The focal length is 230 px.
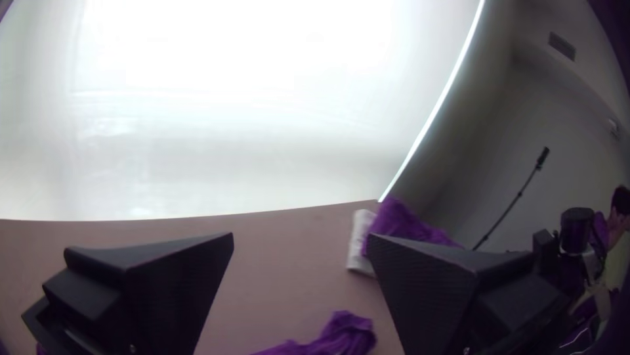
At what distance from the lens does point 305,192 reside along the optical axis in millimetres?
785

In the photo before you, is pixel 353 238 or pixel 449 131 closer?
pixel 353 238

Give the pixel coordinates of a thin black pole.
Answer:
(518,194)

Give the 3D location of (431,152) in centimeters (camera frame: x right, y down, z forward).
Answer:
(75.5, -16.5, 112.9)

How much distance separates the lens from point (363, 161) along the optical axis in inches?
33.10

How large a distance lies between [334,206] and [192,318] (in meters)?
0.635

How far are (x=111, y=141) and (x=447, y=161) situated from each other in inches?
69.34

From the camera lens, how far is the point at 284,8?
0.377 m

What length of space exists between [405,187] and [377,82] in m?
0.779

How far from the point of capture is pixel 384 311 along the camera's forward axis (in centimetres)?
41.1

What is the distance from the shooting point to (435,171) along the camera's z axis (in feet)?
4.434

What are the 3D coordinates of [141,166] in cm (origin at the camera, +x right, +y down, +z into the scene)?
(-36.8, -3.5, 43.5)

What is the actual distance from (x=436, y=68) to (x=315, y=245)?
0.819 meters

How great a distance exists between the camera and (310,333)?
13.02 inches

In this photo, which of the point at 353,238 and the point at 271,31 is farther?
the point at 353,238

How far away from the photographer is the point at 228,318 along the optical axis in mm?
306

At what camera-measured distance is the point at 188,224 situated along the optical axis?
43.1cm

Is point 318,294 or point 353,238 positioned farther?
point 353,238
